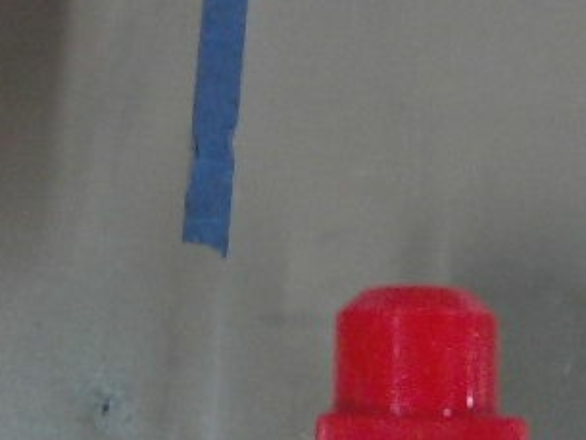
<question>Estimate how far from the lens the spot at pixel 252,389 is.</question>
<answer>about 7.7 inches</answer>
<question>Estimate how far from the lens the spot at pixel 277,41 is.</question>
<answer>about 8.1 inches</answer>
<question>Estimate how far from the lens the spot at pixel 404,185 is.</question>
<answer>about 7.9 inches</answer>
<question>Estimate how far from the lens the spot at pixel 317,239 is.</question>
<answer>about 7.8 inches</answer>
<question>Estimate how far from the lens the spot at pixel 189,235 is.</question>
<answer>about 7.9 inches</answer>
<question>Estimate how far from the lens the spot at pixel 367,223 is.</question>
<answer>about 7.9 inches</answer>
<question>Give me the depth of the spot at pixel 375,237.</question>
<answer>about 7.8 inches</answer>
